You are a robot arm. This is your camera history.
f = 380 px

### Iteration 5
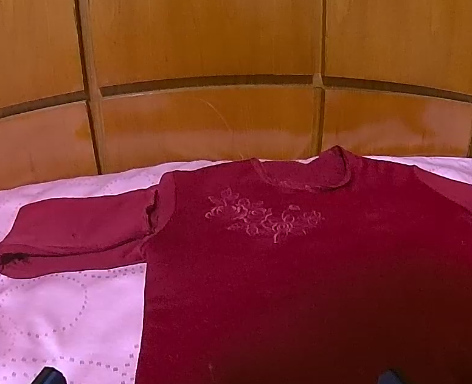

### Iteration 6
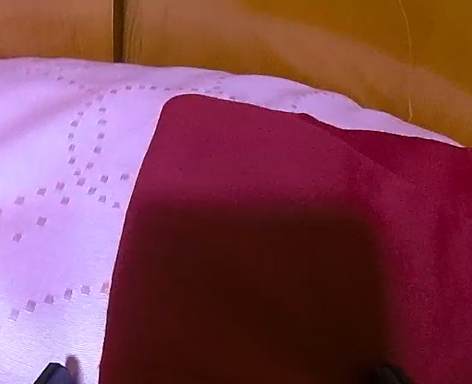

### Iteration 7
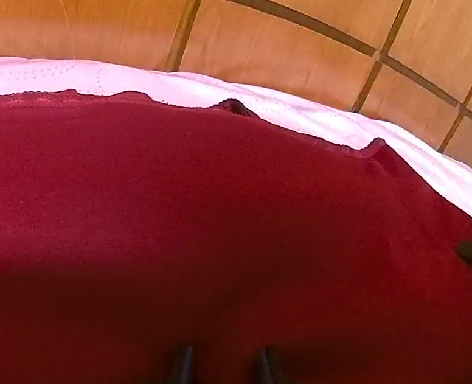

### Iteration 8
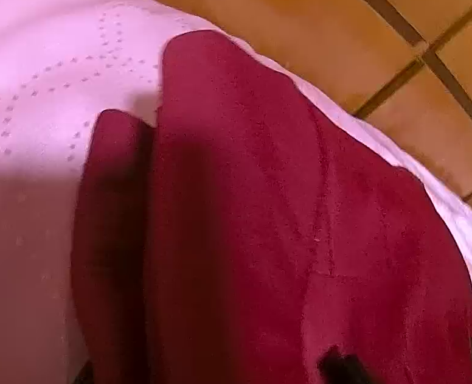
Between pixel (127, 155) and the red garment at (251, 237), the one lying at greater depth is pixel (127, 155).
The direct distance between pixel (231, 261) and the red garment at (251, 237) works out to 1 cm.
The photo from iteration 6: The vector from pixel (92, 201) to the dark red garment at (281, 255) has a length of 8 cm.
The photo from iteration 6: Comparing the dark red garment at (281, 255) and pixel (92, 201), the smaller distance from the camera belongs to the dark red garment at (281, 255).
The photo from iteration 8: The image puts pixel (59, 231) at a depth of 12 cm.
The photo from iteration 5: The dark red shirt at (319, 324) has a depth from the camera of 28 cm.
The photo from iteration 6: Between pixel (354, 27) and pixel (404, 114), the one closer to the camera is pixel (354, 27).
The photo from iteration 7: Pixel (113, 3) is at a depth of 38 cm.
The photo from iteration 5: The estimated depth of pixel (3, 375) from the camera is 24 cm.
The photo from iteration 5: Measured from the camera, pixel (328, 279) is 33 cm away.
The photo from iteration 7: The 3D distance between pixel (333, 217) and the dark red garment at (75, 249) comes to 13 cm.
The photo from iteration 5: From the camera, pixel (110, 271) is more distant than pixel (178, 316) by 8 cm.
